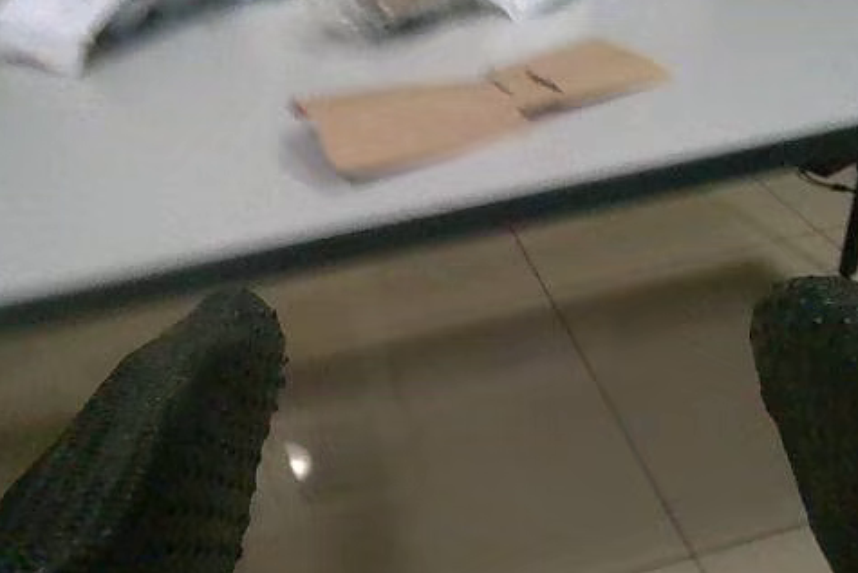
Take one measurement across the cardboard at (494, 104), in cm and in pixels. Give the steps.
Real span: about 16.2 cm
Edges: (320, 141), (662, 70)
Apparent span = sqrt((662 - 320)^2 + (141 - 70)^2) = 349 px
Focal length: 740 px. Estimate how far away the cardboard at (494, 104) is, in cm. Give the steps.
Distance = focal length * real span / apparent span = 740 * 16.2 / 349 = 34.3 cm
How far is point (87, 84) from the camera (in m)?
0.42
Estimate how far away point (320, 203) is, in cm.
28.1
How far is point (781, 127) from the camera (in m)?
0.29
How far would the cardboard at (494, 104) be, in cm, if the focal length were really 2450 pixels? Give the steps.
Distance = focal length * real span / apparent span = 2450 * 16.2 / 349 = 113.7 cm
